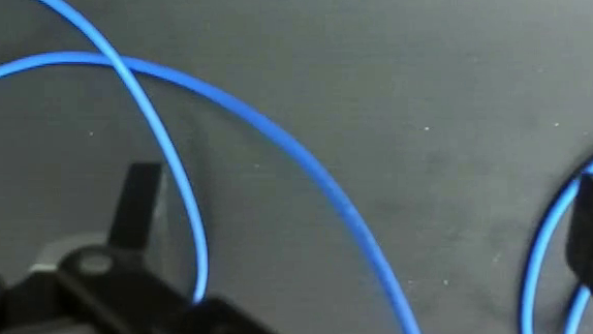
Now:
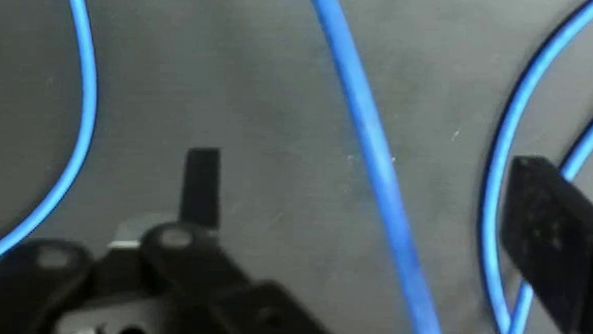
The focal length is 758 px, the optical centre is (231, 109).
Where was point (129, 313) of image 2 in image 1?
on the gripper
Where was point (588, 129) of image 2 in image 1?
out of view
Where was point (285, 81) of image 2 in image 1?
[355, 229]
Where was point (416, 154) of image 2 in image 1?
[465, 277]
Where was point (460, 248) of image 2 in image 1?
out of view
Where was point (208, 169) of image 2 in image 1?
on the gripper
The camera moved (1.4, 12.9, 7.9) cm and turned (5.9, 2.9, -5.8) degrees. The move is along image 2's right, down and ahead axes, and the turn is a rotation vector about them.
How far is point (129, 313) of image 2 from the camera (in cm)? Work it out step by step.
In image 1: it moves with the camera, so can't triangulate
Depth by eye ≈ 11.4 cm
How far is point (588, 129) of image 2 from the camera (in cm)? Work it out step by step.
In image 1: out of view, so can't triangulate
Depth by eye ≈ 32.6 cm
